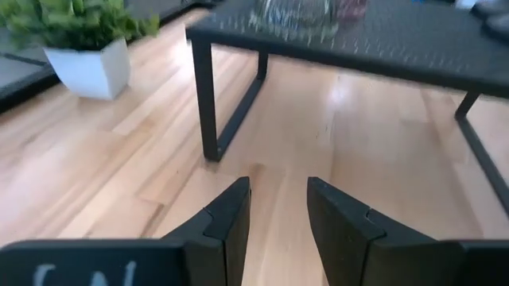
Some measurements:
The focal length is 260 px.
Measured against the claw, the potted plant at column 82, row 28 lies left.
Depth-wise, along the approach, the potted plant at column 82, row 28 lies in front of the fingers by 8 in.
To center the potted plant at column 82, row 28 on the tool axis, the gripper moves 8 in to the left and 3 in up.
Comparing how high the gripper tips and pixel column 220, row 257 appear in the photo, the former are higher.
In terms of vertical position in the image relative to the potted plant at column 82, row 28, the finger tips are further down.
